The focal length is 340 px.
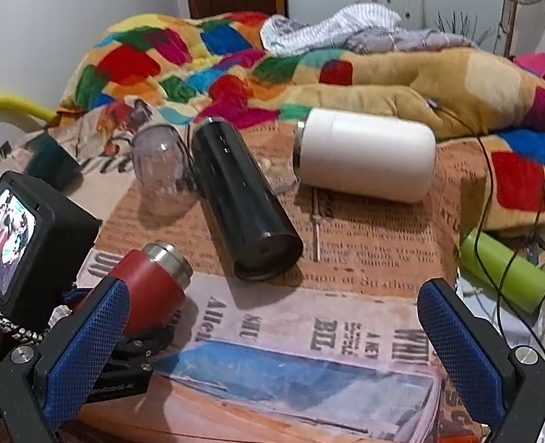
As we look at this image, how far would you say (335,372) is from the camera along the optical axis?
24.4 cm

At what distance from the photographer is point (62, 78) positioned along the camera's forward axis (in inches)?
56.54

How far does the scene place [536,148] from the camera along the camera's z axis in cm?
49.4

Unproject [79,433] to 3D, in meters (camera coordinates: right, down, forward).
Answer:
(-0.176, 0.204, 0.238)

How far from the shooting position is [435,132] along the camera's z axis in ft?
1.922

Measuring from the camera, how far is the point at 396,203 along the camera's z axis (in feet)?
1.153

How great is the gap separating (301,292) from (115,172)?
309 millimetres

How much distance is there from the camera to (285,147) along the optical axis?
1.856 ft

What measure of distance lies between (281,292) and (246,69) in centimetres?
68.3

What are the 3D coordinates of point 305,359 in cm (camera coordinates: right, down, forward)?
(2.6, 10.9, 25.5)

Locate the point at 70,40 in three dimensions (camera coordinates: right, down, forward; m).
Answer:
(-1.093, -0.939, 1.416)

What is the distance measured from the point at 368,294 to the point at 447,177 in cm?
21.5

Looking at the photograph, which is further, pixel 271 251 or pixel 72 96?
pixel 72 96

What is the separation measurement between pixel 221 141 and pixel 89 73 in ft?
2.173

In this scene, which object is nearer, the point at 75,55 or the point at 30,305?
the point at 30,305

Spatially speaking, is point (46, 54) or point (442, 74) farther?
point (46, 54)

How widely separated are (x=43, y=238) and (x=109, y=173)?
13.82 inches

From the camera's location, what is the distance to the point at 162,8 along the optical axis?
225.7 cm

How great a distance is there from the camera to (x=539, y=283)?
37.6 cm

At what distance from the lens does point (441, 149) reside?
21.10 inches

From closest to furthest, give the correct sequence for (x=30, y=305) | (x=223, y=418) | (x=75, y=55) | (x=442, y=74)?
(x=30, y=305) → (x=223, y=418) → (x=442, y=74) → (x=75, y=55)

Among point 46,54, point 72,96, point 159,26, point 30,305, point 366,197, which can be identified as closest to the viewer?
point 30,305

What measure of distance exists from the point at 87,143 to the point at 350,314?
0.669 m
